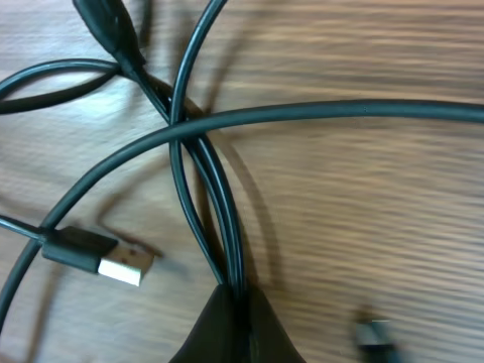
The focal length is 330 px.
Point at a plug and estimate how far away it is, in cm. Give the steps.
Pixel: (78, 247)
Endpoints: (44, 237), (147, 269)
Apparent size = sqrt((147 - 44)^2 + (269 - 237)^2) = 108 px
Real size ≈ 3.3 cm
Distance from the camera = focal length * real size / apparent size = 330 * 3.3 / 108 = 10.1 cm
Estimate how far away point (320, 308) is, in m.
0.09
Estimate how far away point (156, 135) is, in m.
0.09
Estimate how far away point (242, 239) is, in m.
0.10
